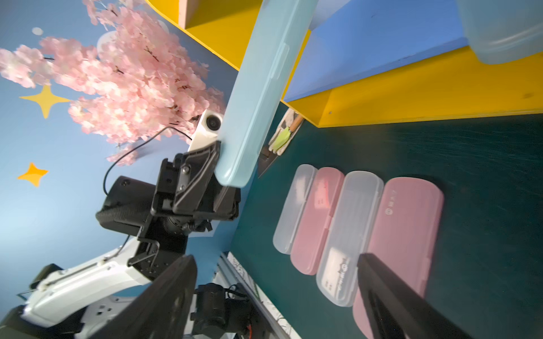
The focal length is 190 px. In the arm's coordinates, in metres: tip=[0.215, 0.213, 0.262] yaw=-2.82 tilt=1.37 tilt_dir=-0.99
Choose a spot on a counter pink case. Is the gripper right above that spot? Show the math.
Counter pink case: pixel (402, 240)
Spot straight below the gripper: (464, 321)
Error right in the picture: about -0.019 m
Error up in the picture: about 0.083 m
Picture right, in the arm's axes = (cos(yaw), sin(yaw)) = (cos(-2.82), sin(-2.82)) = (-0.949, -0.316)
Picture up, in the arm's axes = (-sin(yaw), cos(yaw)) = (0.316, -0.949)
Move = error right * picture right + error up * picture up = -0.019 * (-0.949, -0.316) + 0.083 * (0.316, -0.949) = (0.044, -0.073) m
Target = tip + move = (0.215, 0.213) + (0.044, -0.073) = (0.259, 0.140) m
Length of the move = sqrt(0.044^2 + (-0.073)^2) = 0.085 m
Lined up (within 0.02 m)? 0.085 >= 0.02, so no
